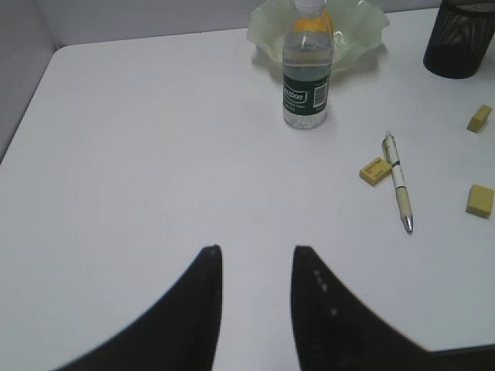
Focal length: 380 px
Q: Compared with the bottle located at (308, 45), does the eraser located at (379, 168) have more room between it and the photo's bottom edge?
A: no
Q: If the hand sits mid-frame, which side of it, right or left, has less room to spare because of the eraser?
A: right
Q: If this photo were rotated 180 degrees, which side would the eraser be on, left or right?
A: left
